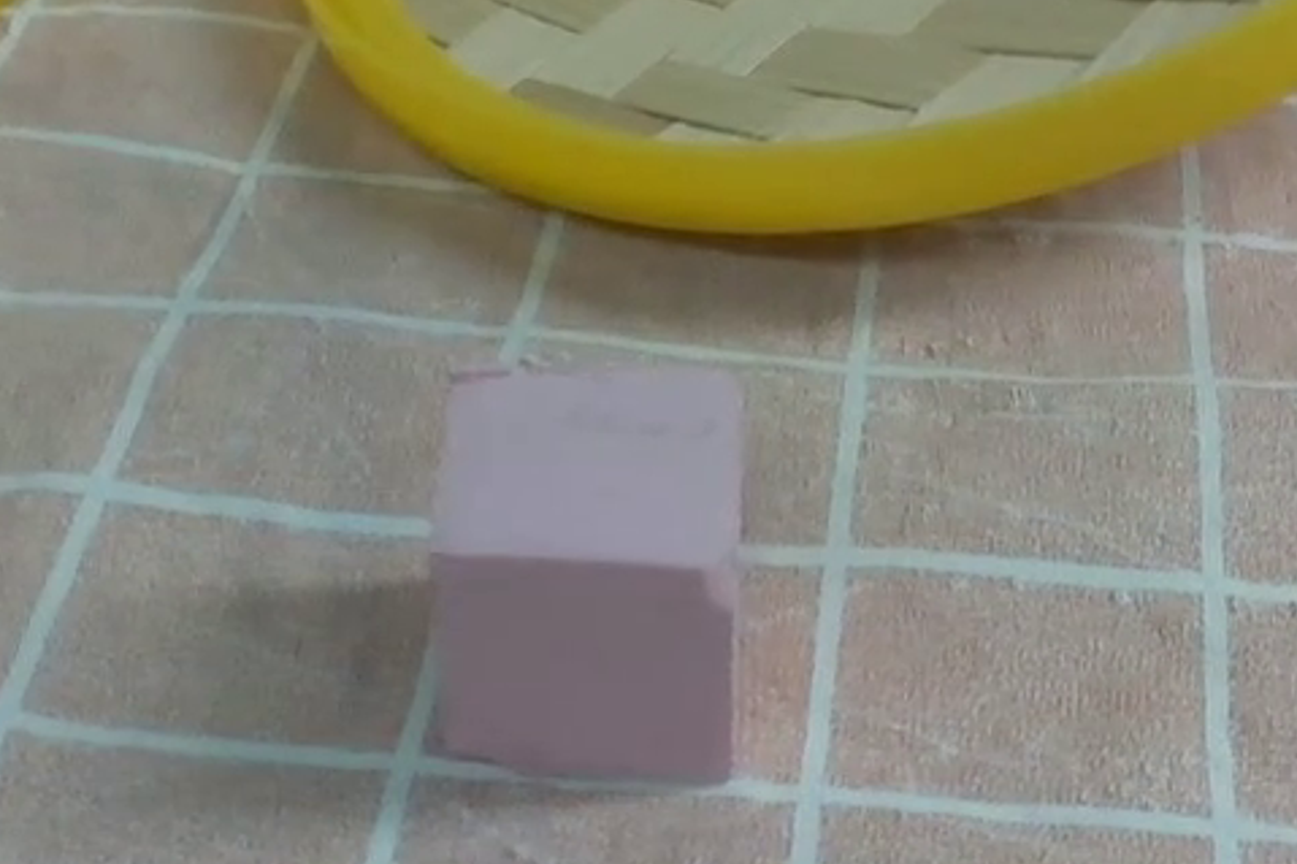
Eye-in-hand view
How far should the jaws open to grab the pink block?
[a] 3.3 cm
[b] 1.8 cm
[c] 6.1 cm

a

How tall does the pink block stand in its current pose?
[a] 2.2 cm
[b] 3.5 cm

b

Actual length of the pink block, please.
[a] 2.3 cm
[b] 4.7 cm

b

